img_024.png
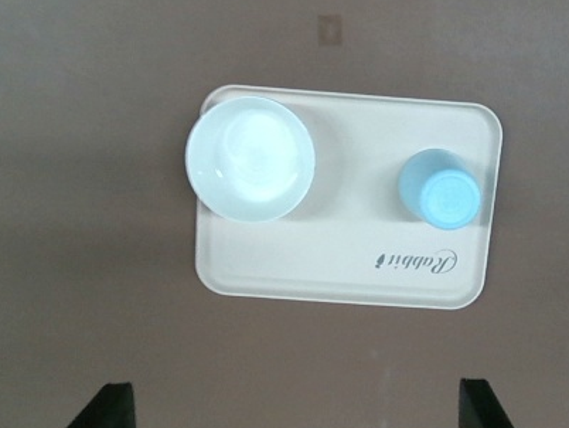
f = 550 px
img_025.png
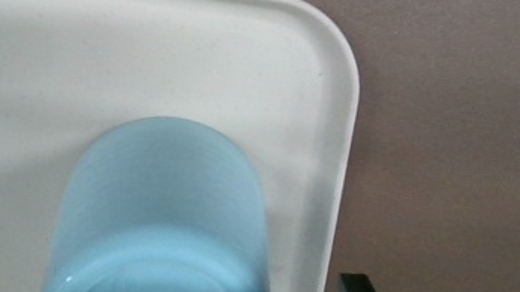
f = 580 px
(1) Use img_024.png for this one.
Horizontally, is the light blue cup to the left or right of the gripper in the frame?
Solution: right
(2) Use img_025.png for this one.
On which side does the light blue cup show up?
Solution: left
